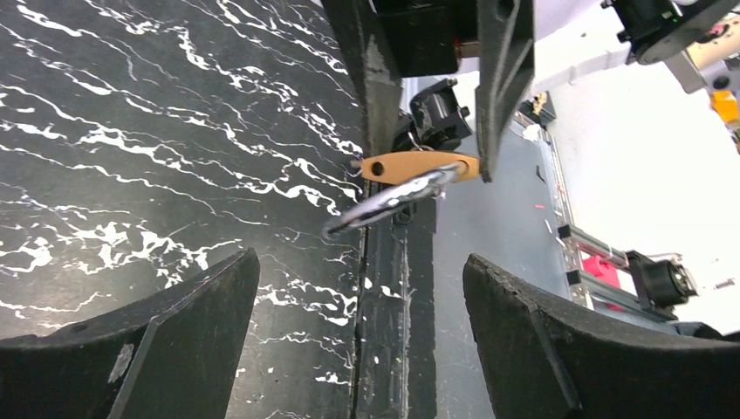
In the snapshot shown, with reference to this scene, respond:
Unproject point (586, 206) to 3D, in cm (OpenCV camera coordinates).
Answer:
(142.0, -4.2, 237.8)

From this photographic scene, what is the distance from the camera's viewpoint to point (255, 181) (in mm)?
455

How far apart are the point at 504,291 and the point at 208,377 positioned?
8.6 centimetres

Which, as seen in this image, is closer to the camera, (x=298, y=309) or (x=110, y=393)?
(x=110, y=393)

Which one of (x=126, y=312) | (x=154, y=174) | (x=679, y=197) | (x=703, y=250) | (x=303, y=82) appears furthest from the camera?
(x=679, y=197)

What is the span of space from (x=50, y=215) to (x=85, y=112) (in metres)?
0.114

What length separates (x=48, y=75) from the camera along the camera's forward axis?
0.368 meters

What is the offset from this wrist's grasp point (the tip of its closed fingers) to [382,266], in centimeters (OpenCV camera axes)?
(2.9, 5.5, 36.8)

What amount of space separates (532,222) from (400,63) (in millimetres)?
670

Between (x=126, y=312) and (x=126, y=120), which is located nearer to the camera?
(x=126, y=312)

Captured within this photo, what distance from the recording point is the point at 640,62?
1.339ft

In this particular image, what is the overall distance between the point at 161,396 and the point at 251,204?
375mm

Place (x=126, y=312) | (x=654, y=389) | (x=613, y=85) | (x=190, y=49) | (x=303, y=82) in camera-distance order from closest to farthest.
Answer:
(x=654, y=389)
(x=126, y=312)
(x=190, y=49)
(x=303, y=82)
(x=613, y=85)

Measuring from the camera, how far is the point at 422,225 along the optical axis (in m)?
0.592

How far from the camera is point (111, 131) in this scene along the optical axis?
1.254 ft

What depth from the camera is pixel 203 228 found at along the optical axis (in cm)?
39.8

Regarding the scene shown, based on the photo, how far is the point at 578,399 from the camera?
0.069 m

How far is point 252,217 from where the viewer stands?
0.435 m

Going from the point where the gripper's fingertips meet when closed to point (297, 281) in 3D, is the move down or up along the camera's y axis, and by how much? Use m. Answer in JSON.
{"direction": "down", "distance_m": 0.061}

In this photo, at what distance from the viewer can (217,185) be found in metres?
0.426

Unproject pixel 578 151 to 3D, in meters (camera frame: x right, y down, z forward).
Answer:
(1.461, -0.419, 2.547)

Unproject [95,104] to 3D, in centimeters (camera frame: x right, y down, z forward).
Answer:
(-27.5, -11.2, 38.3)

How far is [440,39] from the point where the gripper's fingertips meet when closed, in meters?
0.137

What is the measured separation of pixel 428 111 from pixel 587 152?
2.428 m

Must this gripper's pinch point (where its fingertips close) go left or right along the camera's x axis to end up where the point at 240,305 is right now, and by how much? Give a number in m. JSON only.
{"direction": "left", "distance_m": 0.040}

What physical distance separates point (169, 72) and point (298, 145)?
0.175 metres

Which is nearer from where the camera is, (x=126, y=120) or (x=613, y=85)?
(x=126, y=120)
